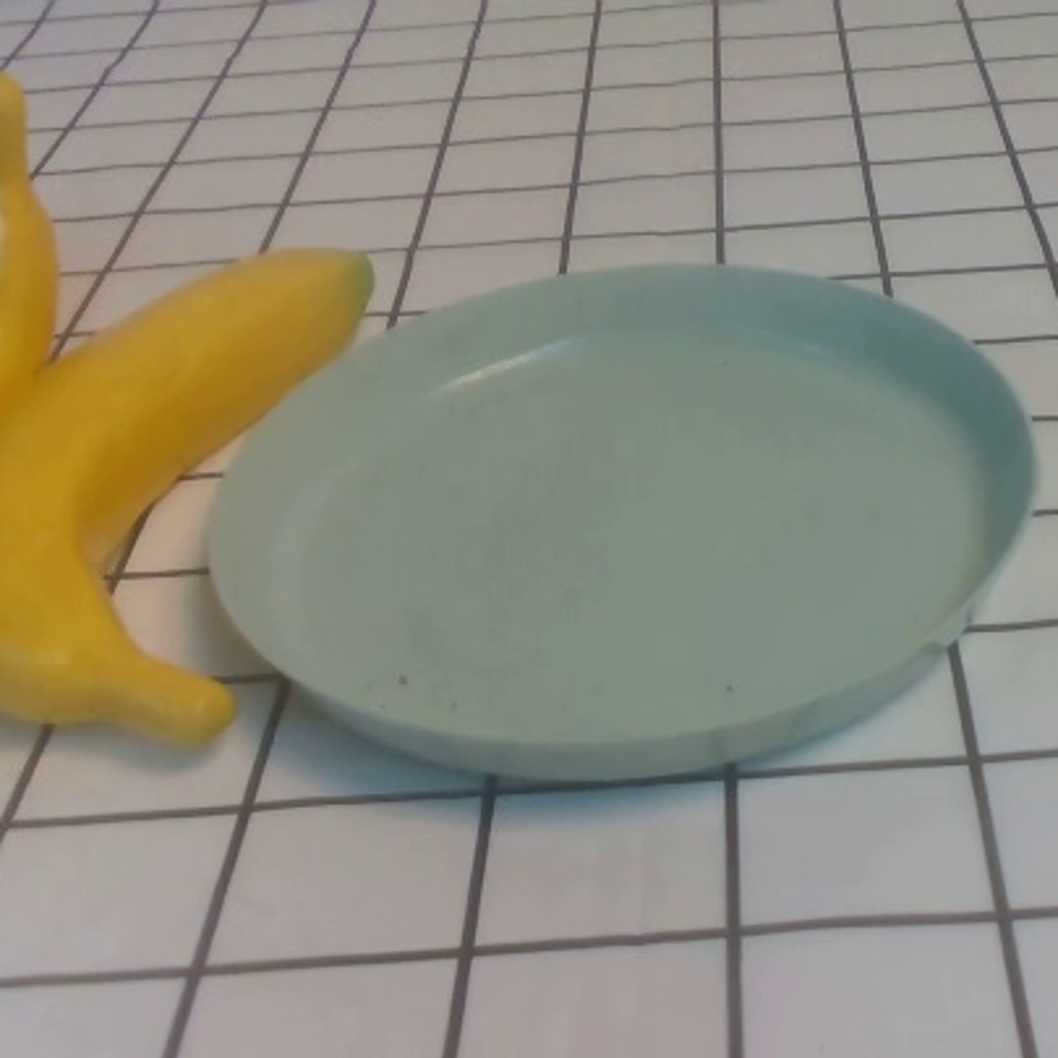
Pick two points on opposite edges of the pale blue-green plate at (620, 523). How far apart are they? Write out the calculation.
Real size: about 18.2 cm
Edge pixels: (212, 565), (1033, 483)
Size in the image = sqrt((1033 - 212)^2 + (565 - 483)^2) = 825 px
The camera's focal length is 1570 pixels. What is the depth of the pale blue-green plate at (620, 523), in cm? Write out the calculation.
Distance = focal length * real size / size in the image = 1570 * 18.2 / 825 = 34.6 cm
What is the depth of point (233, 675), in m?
0.336
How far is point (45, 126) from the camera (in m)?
0.549
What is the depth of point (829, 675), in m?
0.328
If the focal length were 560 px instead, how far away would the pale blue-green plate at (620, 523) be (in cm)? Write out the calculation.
Distance = focal length * real size / size in the image = 560 * 18.2 / 825 = 12.4 cm
